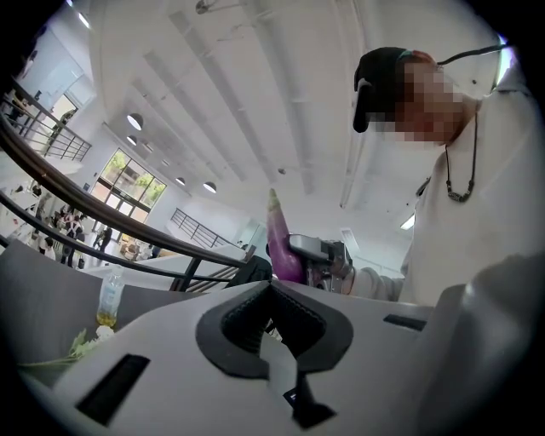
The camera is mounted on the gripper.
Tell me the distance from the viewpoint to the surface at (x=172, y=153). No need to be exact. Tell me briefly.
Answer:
The scene depth at the surface at (x=172, y=153) is 4.5 m.
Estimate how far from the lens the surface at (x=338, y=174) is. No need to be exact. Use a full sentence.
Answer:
The distance from the camera to the surface at (x=338, y=174) comes out to 2.8 m.
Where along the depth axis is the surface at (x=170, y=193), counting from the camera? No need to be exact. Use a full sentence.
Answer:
The image puts the surface at (x=170, y=193) at a depth of 5.7 m.
